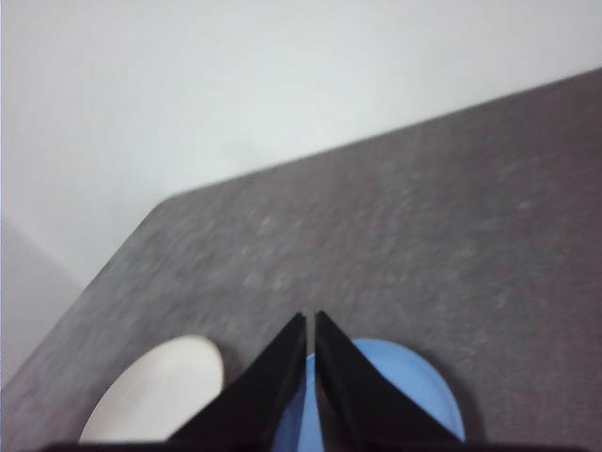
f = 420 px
How far must the end effector travel sideways and vertically to aim directly at the blue plate at <402, 366>? No need to be exact. Reply in plain English. 9 centimeters to the right and 19 centimeters down should do it.
If the hand keeps moving straight where it points, how far until the fingertips are level with the blue plate at <402, 366>? No need to be exact. Reply in plain English. Roughly 21 centimeters.
